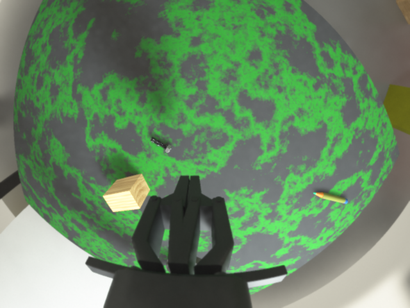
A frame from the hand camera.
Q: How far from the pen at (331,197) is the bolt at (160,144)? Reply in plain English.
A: Roughly 28.4 centimeters in a straight line.
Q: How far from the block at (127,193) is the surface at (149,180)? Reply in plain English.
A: Roughly 4.5 centimeters in a straight line.
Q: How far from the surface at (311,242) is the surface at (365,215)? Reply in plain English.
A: Roughly 210.9 centimeters in a straight line.
